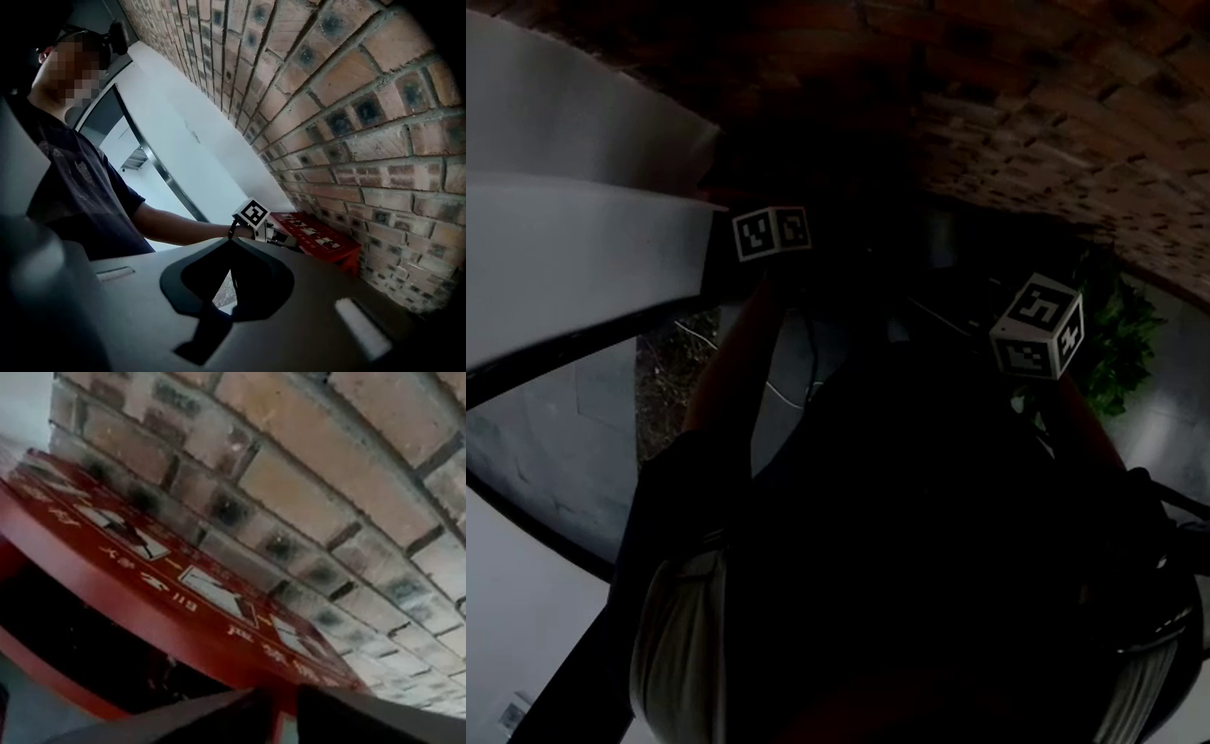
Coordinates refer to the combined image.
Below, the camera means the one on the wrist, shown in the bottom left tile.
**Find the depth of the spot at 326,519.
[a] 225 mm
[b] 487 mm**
[a]

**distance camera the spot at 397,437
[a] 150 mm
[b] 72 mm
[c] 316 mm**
[a]

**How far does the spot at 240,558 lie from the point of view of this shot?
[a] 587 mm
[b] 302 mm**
[b]

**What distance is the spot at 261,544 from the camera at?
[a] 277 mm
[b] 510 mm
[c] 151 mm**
[a]

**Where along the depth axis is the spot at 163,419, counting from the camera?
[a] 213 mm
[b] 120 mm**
[a]

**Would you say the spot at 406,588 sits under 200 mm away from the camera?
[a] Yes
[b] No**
[b]

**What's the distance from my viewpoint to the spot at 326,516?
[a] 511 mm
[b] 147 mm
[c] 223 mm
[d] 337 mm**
[c]

